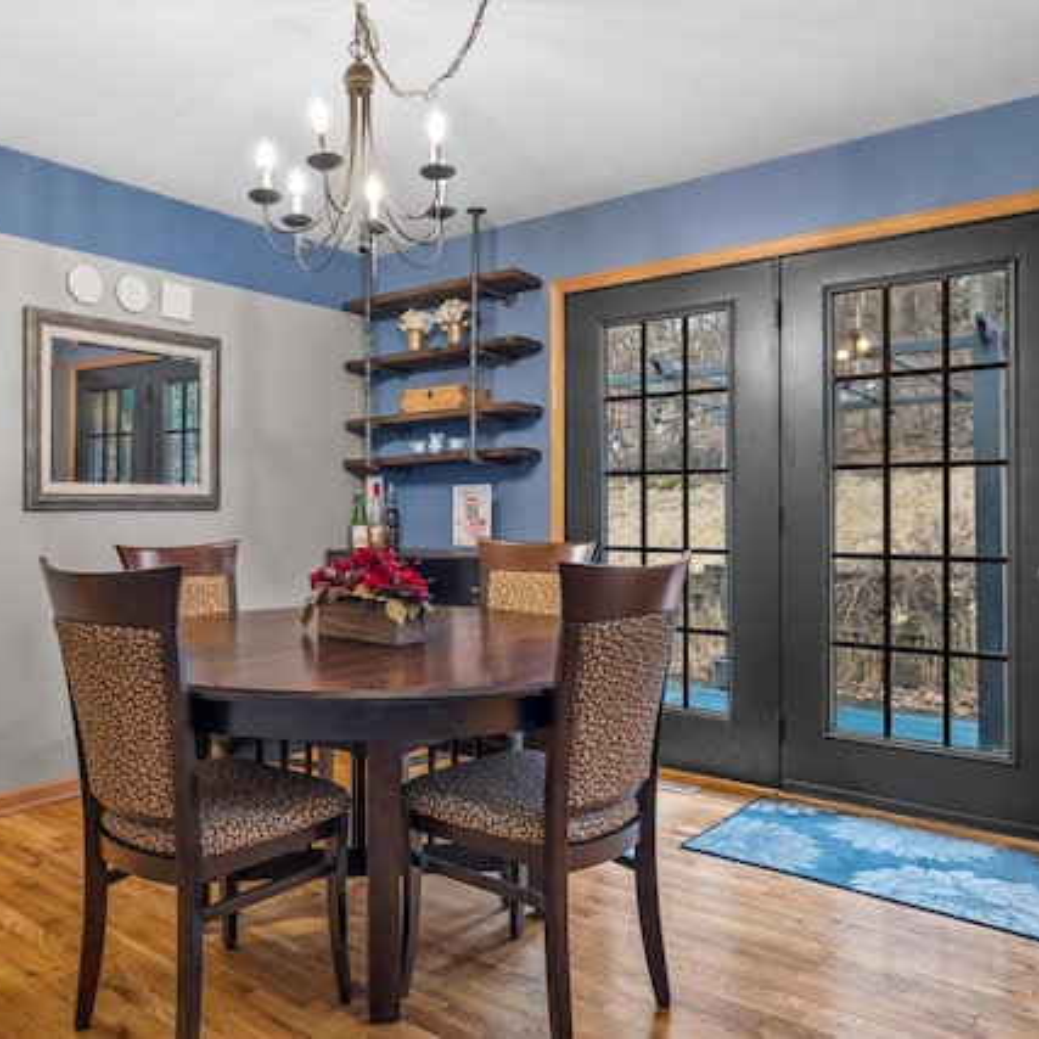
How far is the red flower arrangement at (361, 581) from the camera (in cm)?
222.3
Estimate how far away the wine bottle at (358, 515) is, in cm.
453.1
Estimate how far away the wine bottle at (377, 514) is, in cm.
452.3
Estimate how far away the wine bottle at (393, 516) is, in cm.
461.3
